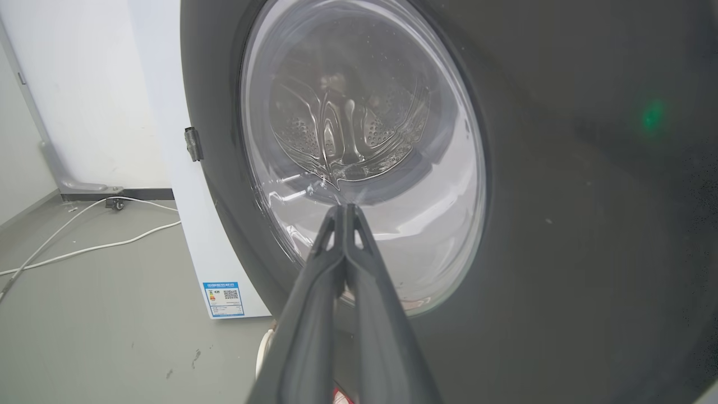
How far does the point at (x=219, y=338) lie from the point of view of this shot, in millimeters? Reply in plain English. From where the picture was taken, the point at (x=219, y=338) is about 605 millimeters away.
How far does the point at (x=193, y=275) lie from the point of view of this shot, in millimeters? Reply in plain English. From where the picture was taken, the point at (x=193, y=275) is about 759 millimeters away.
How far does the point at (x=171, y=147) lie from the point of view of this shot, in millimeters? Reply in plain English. From where the picture was taken, the point at (x=171, y=147) is about 412 millimeters away.
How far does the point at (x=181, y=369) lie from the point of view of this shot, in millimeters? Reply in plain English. From where the picture was taken, the point at (x=181, y=369) is about 541 millimeters away.
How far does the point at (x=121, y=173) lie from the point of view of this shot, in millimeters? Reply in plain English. From where the picture was taken, the point at (x=121, y=173) is about 995 millimeters away.
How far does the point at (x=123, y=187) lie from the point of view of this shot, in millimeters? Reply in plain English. From where the picture was taken, the point at (x=123, y=187) is about 1022 millimeters away.
